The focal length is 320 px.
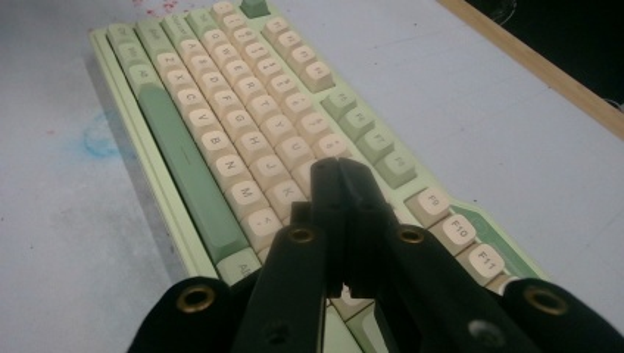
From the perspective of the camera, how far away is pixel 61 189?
0.176 meters

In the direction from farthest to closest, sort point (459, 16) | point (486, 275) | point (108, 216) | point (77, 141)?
point (459, 16) > point (77, 141) > point (108, 216) > point (486, 275)

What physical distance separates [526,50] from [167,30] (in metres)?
0.432

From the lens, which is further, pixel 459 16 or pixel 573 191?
pixel 459 16

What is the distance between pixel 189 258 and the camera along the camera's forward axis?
148 mm

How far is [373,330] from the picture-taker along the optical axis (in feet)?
0.441

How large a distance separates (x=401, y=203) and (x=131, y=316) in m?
0.145

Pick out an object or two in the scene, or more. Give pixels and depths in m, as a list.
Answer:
- keyboard (222, 124): 0.191 m

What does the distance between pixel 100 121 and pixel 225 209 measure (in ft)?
0.390

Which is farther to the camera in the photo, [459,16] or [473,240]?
[459,16]

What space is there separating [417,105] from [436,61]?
0.269ft

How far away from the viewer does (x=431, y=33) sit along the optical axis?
0.357 metres

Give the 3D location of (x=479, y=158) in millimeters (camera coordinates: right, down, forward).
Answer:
(134, -15, 254)

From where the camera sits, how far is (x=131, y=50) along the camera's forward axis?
0.208 meters

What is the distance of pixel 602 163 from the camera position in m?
0.279

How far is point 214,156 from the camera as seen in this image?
17.4 centimetres

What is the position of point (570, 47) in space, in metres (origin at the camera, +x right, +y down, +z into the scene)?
(1.142, -0.568, 1.400)

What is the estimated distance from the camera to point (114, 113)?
8.36 inches
